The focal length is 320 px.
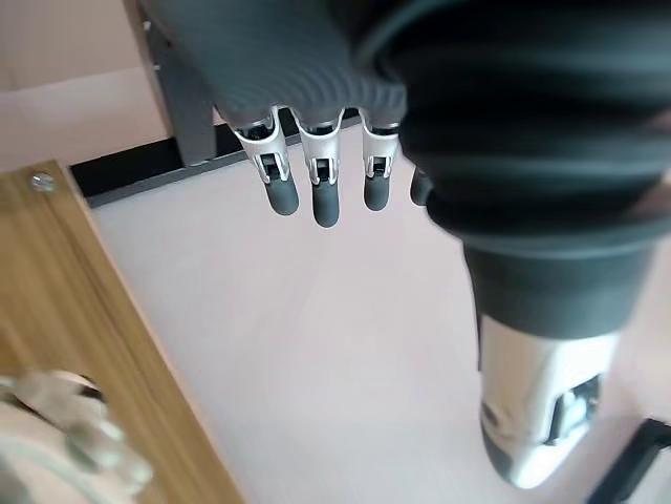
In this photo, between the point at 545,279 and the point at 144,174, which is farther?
the point at 144,174

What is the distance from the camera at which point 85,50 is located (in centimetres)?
20.3

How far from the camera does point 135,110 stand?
0.20m

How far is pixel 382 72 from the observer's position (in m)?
0.06

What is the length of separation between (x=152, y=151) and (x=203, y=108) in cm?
7.0

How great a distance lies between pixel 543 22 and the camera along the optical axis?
37 millimetres

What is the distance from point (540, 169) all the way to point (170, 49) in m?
0.13

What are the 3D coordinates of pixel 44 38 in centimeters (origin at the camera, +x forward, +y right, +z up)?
(19.4, -18.8, 14.0)

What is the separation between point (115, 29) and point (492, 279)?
28.5 centimetres

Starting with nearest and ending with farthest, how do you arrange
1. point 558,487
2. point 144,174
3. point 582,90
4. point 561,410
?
point 582,90
point 561,410
point 144,174
point 558,487

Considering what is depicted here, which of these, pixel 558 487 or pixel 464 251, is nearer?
pixel 464 251

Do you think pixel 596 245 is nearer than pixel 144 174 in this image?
Yes

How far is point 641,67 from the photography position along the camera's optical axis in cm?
3.7

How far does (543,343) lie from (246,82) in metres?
0.08

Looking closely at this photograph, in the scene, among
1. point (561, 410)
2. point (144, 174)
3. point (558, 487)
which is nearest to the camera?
point (561, 410)

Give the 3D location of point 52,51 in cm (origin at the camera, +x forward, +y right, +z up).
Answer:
(19.5, -18.3, 13.2)

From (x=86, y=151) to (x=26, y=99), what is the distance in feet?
0.15

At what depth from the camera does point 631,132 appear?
0.136ft

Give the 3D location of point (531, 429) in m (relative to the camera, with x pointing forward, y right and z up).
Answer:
(0.066, 0.039, -0.035)

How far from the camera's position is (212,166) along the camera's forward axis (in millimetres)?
221

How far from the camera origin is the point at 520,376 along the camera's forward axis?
0.06 m

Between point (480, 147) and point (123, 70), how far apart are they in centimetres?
25.9

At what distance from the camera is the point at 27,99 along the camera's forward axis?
181 mm
